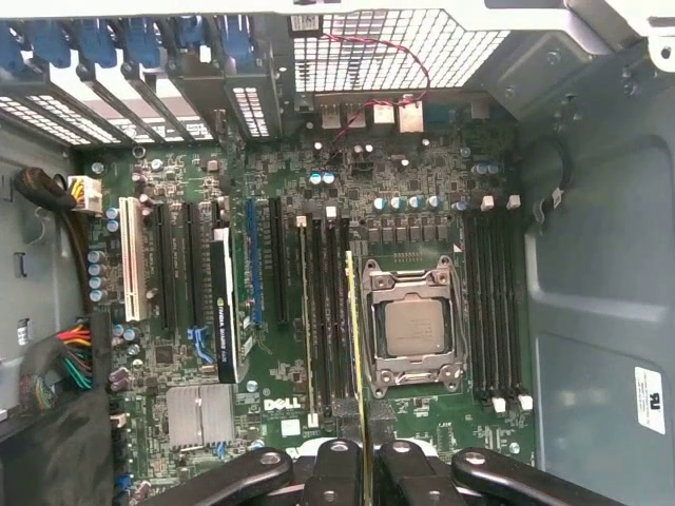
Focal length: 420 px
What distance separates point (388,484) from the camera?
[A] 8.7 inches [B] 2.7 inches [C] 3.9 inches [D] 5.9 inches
C
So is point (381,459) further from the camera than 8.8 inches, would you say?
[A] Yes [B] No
B
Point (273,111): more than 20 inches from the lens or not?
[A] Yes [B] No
B
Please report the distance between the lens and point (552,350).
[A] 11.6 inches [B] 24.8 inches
A
